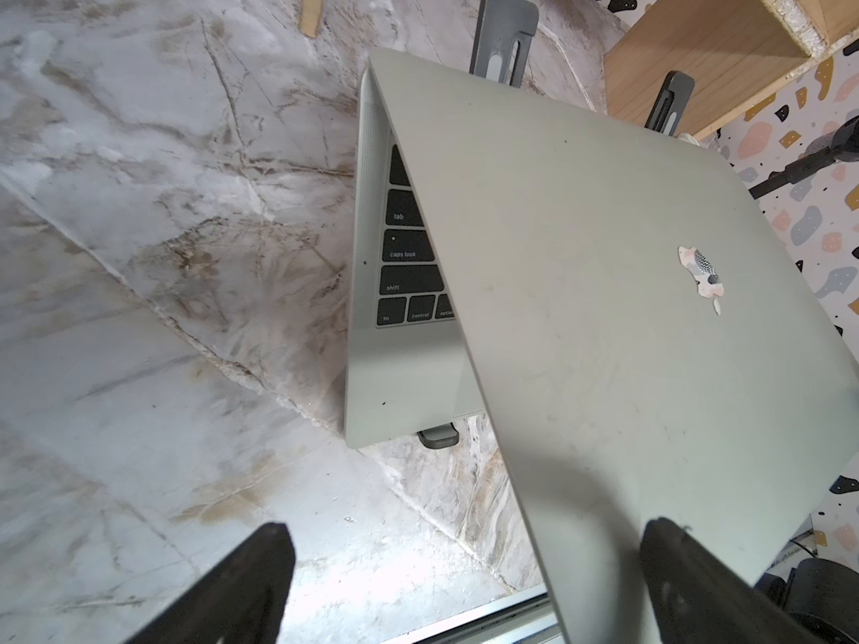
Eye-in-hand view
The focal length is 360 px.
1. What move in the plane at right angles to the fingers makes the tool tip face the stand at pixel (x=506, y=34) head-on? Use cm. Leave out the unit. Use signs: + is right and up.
[1.7, 13.0]
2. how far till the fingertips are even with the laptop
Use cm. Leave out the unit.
13.2
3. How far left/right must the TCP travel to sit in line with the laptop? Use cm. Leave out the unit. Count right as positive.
-6.1
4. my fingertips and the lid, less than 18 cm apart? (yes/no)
yes
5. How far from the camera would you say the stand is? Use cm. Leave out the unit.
17.0
